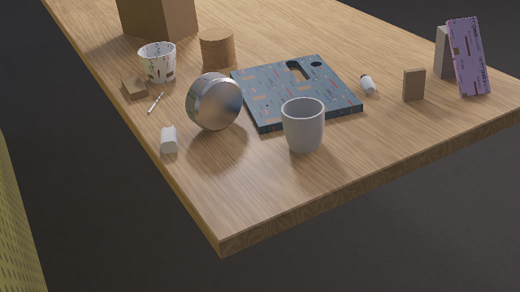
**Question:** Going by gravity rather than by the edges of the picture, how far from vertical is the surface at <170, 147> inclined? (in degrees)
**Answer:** about 0 deg

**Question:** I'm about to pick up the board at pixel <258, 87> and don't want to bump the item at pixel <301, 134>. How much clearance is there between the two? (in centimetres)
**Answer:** about 2.3cm

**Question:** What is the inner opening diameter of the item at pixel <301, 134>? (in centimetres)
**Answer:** about 5.3cm

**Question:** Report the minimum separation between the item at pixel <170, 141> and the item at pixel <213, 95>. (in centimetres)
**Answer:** about 2.5cm

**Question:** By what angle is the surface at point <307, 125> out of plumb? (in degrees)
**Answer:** about 1 deg

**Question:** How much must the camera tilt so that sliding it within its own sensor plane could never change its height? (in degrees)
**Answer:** about 56 deg

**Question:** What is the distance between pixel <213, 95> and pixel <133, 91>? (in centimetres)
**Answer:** about 20.6cm

